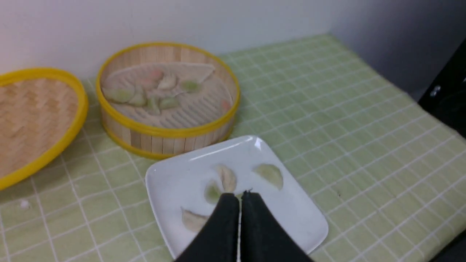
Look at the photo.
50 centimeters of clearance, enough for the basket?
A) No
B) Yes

B

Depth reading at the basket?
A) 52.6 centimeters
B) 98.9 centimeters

A

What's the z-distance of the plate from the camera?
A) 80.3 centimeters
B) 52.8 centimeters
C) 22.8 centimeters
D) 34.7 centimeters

B

